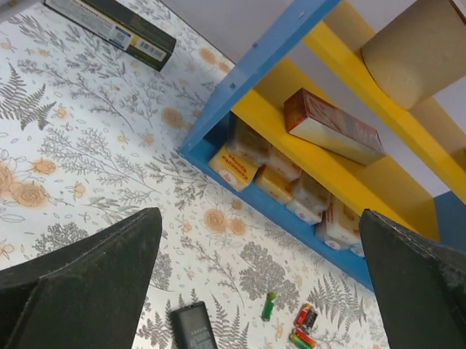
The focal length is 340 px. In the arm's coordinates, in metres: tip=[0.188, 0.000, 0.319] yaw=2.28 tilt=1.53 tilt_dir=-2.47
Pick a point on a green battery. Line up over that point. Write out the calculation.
Green battery: pixel (272, 296)
Spot straight below the gripper: (64, 331)
Gap right in the image ≈ 0.262 m
Gap up in the image ≈ 0.085 m
Image right, in the arm's axes = (cos(yaw), sin(yaw)) = (cos(2.28), sin(2.28)) = (-0.651, 0.759)
Image up, in the arm's axes = (-sin(yaw), cos(yaw)) = (-0.759, -0.651)
Move = gap right * image right + gap up * image up = 0.262 * (-0.651, 0.759) + 0.085 * (-0.759, -0.651) = (-0.235, 0.144) m
Target = tip + move = (0.188, 0.000) + (-0.235, 0.144) = (-0.047, 0.144) m
Distance to move = sqrt((-0.235)^2 + 0.144^2) = 0.276 m
Lined up already (within 0.02 m)? 0.276 >= 0.02, so no
